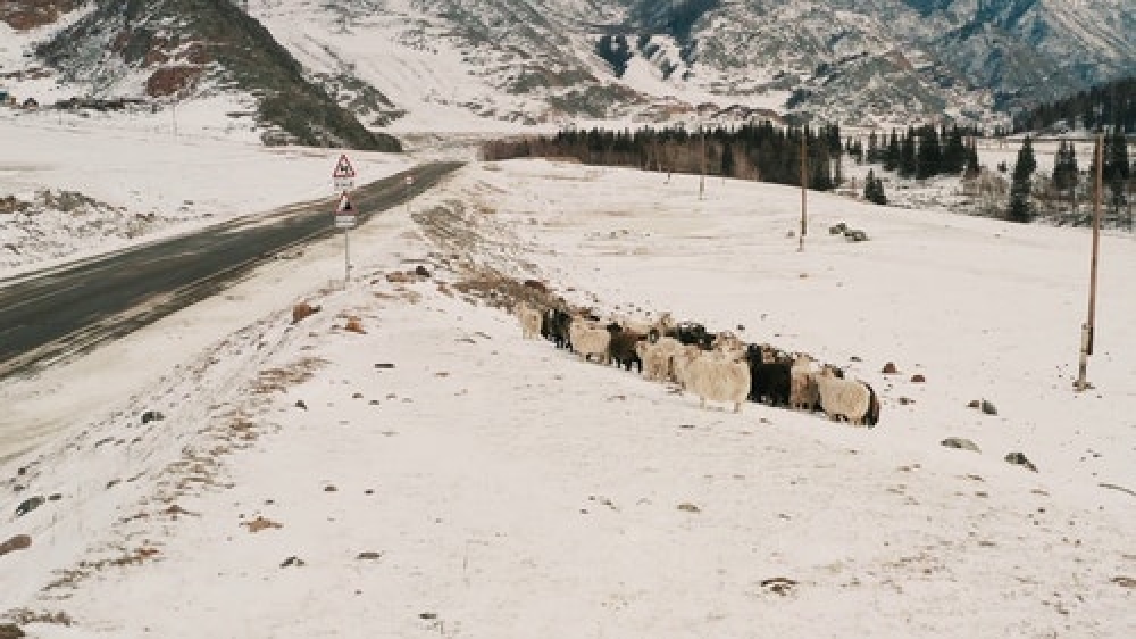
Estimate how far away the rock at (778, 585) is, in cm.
912.5
